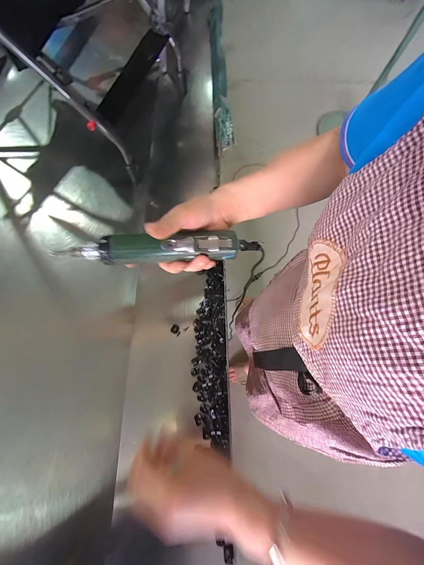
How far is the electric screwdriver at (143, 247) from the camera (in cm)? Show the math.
Edge pixels: (50, 253), (261, 246)
Real size parallel to the image plane: about 28.5 cm
Apparent size = sqrt((261 - 50)^2 + (253 - 246)^2) = 211 px
Focal length: about 240 px
Distance = focal length * real size / apparent size = 240 * 28.5 / 211 = 32.4 cm
